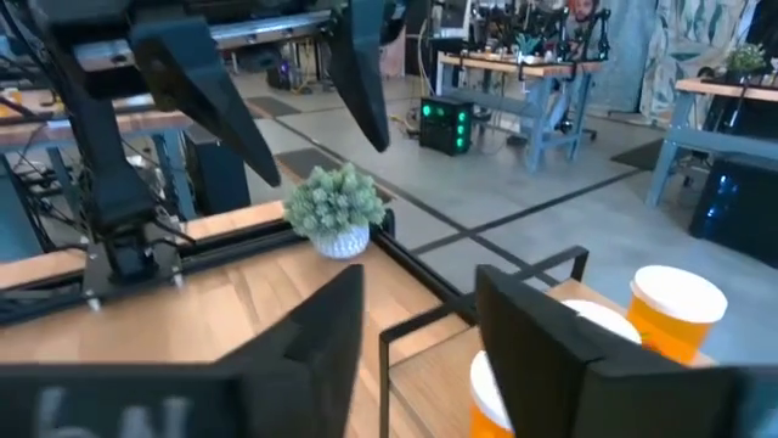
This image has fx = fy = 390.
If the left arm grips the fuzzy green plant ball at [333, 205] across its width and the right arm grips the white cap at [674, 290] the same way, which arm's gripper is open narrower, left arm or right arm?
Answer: right arm
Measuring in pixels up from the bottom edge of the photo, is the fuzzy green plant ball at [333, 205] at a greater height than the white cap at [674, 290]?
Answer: yes
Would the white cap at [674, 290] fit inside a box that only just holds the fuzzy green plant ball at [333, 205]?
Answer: yes
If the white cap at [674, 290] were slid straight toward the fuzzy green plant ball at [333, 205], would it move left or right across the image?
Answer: left
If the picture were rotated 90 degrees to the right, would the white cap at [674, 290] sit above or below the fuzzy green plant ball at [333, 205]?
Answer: below
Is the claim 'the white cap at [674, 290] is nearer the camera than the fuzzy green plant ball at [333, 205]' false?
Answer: no
